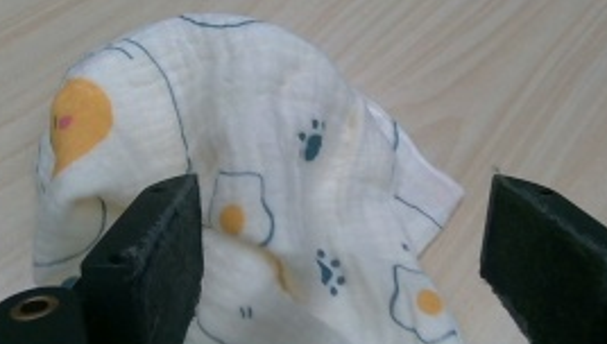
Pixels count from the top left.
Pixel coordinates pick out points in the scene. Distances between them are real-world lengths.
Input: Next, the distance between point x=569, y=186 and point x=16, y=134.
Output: around 240mm
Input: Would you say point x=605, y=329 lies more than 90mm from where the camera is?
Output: nope
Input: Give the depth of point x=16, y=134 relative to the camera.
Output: around 199mm
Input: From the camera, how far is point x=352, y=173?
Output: around 187mm
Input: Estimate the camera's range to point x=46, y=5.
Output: around 232mm
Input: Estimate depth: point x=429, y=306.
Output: around 165mm
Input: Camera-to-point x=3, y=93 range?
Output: around 207mm
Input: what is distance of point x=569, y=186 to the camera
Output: around 223mm
